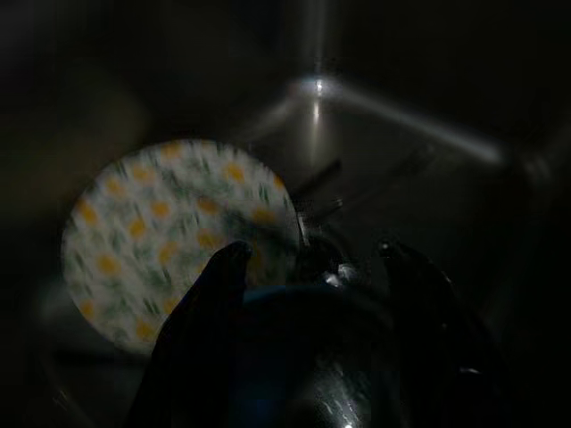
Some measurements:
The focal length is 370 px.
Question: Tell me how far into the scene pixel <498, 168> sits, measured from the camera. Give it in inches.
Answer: 15.2 in

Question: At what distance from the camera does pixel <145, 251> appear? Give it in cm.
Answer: 28.0 cm

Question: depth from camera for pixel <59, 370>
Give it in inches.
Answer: 10.3 in

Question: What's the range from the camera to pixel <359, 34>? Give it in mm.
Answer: 390 mm

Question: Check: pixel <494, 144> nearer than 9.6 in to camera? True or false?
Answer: false

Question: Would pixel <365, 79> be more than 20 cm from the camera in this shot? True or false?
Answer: true

